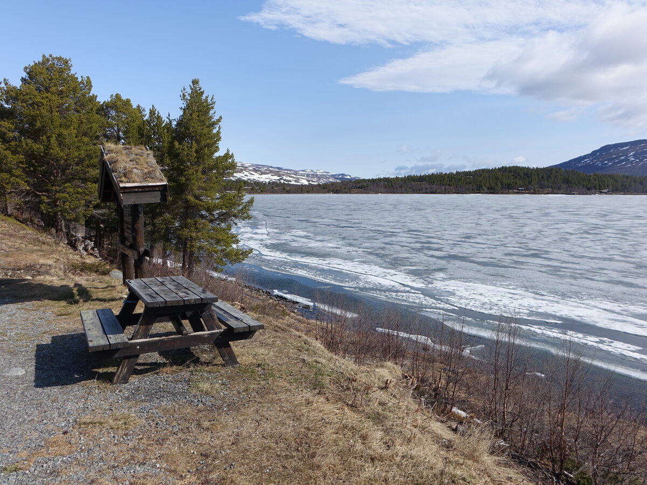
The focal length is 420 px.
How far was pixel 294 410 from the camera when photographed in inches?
182

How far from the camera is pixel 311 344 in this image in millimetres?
7672

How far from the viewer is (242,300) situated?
44.0ft

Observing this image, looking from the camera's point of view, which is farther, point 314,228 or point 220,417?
point 314,228

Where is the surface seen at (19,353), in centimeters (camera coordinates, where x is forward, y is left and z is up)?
(583, 422, -154)

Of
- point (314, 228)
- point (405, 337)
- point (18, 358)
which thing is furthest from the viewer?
point (314, 228)

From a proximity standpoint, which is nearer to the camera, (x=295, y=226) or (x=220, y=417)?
(x=220, y=417)

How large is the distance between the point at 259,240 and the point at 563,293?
21.5 meters

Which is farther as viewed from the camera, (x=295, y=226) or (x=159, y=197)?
(x=295, y=226)

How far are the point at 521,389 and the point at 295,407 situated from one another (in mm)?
5817

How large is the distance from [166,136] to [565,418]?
17.0m

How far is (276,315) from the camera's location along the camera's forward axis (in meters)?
12.9

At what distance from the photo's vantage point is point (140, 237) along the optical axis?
25.5 feet

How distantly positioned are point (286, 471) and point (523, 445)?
5286 mm

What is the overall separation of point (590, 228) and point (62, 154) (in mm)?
39460

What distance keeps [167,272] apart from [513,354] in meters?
11.4

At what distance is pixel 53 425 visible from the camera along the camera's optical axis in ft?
13.2

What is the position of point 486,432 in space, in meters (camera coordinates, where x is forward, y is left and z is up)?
(5.85, -2.27, -2.65)

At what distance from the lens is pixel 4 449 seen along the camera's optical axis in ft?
11.7

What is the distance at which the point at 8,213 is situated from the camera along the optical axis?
19281 mm

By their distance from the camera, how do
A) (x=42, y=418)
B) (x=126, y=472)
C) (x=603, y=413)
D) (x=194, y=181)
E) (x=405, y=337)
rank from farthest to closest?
(x=194, y=181), (x=405, y=337), (x=603, y=413), (x=42, y=418), (x=126, y=472)

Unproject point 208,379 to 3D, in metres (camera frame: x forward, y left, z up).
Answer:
(5.25, 1.44, -1.72)

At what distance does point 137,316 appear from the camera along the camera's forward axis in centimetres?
686
